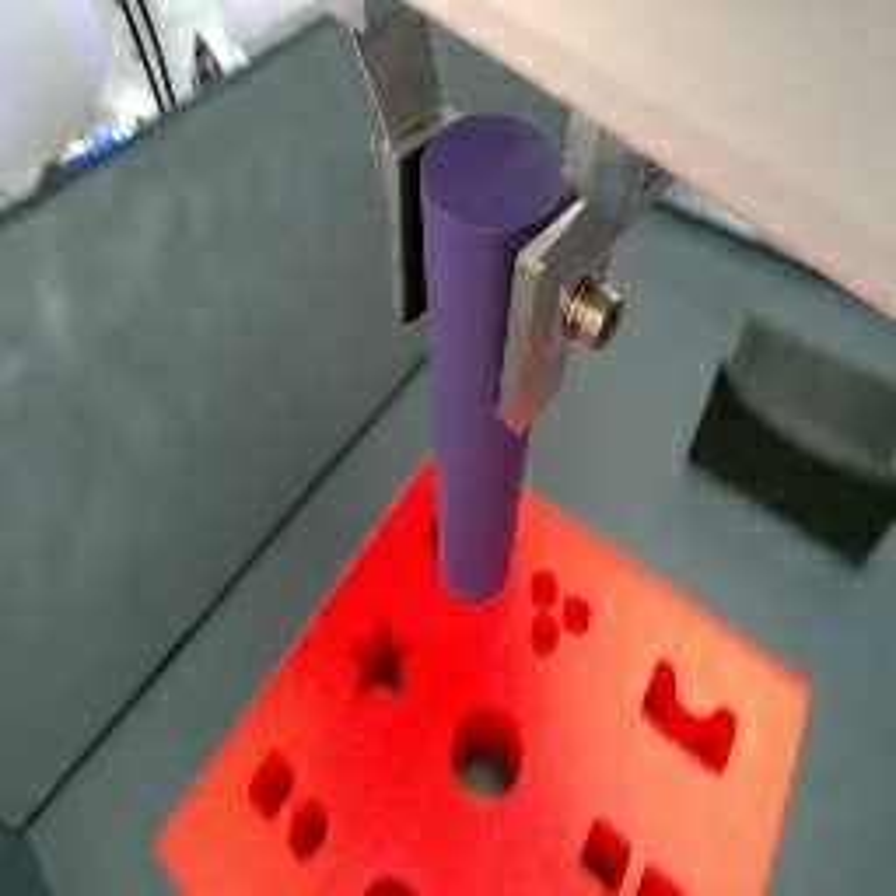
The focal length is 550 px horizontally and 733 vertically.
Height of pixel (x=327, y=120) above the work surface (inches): 5.0
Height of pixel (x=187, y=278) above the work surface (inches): 4.3
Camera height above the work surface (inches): 12.8
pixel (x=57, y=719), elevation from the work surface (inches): 0.8
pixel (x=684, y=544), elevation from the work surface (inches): 0.0
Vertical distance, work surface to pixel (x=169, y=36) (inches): 5.4
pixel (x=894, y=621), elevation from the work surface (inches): 0.0
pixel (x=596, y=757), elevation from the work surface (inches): 2.0
